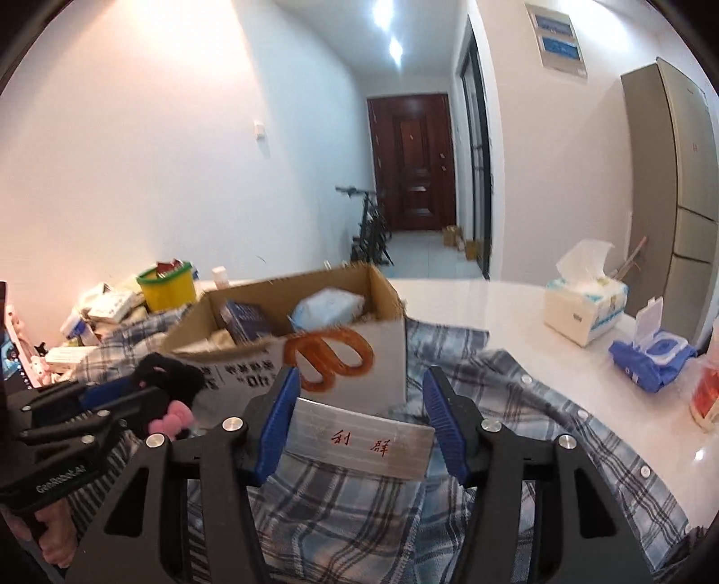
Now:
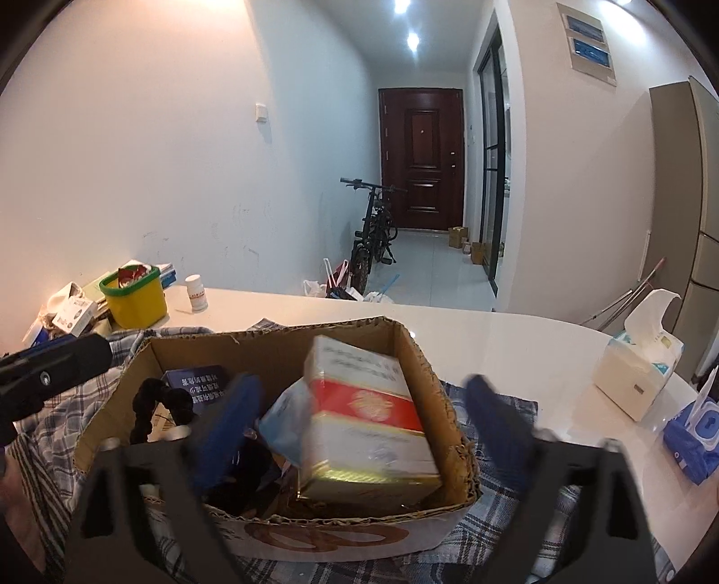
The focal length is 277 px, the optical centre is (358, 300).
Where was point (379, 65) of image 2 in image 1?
[367, 77]
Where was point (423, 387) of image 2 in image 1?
[384, 291]
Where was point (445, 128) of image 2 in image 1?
[433, 131]
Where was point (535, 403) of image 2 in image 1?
[487, 332]
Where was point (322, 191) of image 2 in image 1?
[319, 199]
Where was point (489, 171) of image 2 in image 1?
[476, 170]
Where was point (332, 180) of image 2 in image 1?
[328, 189]
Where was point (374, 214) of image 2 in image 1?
[369, 219]
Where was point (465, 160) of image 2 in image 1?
[455, 161]
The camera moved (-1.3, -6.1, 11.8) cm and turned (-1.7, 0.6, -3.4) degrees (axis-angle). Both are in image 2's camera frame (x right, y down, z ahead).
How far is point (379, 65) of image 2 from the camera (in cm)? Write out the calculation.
In image 1: (367, 77)
Lens distortion: too large to triangulate
Depth ≈ 268.5 cm
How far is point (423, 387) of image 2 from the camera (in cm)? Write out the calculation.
In image 1: (384, 291)
Lens distortion: small
Corrected for the turn = (384, 291) rotated by (1.7, -0.6, 3.4) degrees = (382, 284)
Parallax in y = 284 − 387 = -103 px
Pixels from centre = 284 − 300 = -16 px
Depth = (focal length × move down − pixels from centre × move ahead) ÷ parallax = (277 × (-6.1) − (-16) × 11.8) ÷ (-103) = (-1689.7 − (-188.8)) ÷ (-103) = -1500.9 ÷ (-103) = 14.6 cm
